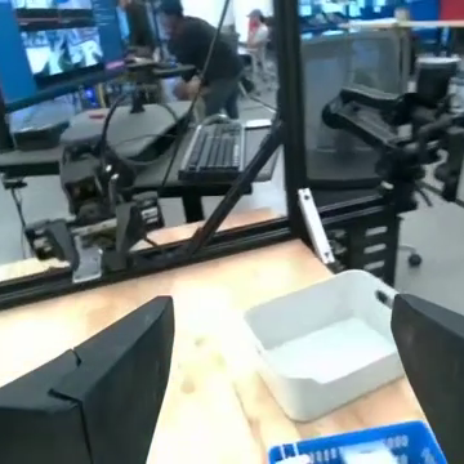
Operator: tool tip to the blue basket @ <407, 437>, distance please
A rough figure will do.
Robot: Straight-line range from the fingertips to the blue basket @ <407, 437>: 37 cm.
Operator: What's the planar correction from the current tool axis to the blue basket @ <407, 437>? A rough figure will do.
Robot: In the tool frame, pointing the fingers straight at the blue basket @ <407, 437> calls for a shift of 15 cm to the right and 26 cm down.
